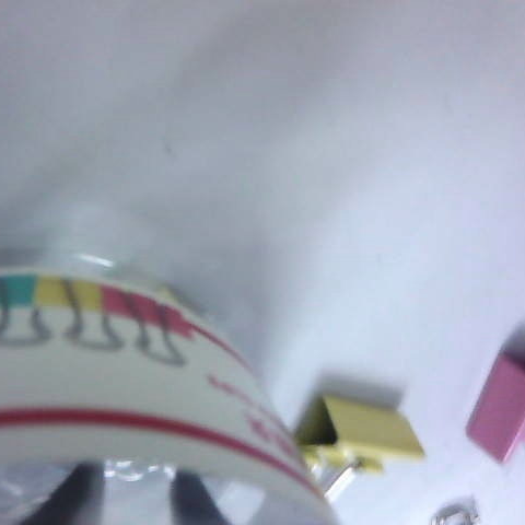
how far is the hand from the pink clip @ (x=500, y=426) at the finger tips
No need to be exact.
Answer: 4 in.
